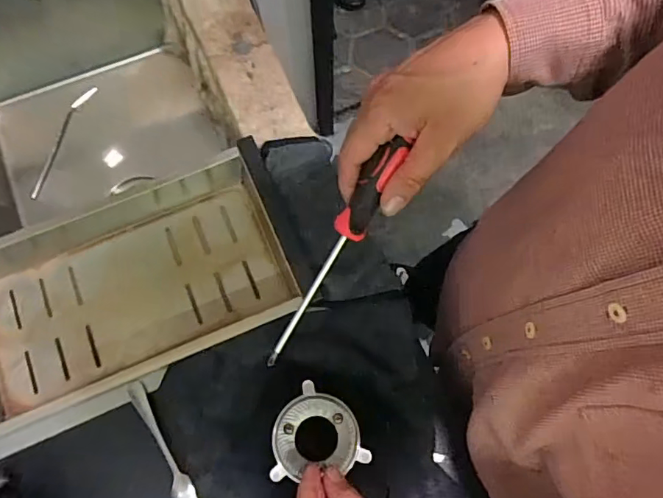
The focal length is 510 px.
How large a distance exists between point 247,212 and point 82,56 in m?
0.422

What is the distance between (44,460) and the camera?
474 mm

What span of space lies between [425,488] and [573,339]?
229 mm

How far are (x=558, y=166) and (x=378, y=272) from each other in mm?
232

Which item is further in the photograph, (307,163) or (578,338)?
(307,163)

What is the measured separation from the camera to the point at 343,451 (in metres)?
0.425

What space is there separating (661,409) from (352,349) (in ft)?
0.984

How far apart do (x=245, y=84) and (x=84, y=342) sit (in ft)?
1.121

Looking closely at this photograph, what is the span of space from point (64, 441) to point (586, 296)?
469 millimetres

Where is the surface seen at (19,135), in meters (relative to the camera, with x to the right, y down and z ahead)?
(-0.498, -0.181, 0.813)

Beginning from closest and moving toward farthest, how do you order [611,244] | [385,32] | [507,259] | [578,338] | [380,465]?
[611,244]
[578,338]
[507,259]
[380,465]
[385,32]

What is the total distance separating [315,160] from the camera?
1.892 feet

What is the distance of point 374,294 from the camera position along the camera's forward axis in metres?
0.524

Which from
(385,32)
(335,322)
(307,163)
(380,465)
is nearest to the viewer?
(380,465)

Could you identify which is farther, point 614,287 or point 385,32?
point 385,32

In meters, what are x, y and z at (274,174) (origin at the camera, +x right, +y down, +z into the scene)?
(-0.063, -0.083, 0.562)

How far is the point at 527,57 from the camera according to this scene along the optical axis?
0.330 m

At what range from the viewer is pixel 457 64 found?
1.061 ft

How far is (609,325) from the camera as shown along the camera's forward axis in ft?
0.901

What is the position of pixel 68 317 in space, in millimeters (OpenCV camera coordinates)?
(-290, 76, 560)

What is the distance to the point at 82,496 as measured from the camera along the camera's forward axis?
1.551 feet

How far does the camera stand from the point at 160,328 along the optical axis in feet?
1.829

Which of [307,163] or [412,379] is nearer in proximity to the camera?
[412,379]
